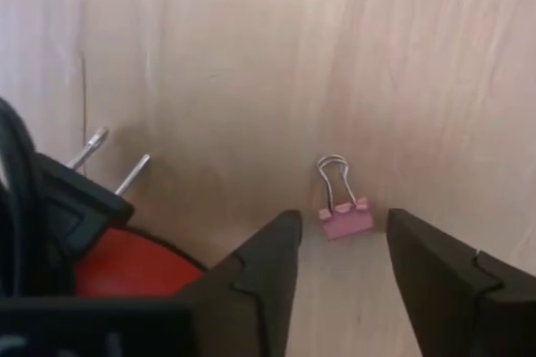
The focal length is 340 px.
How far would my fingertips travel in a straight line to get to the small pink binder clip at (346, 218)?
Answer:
0.004 meters
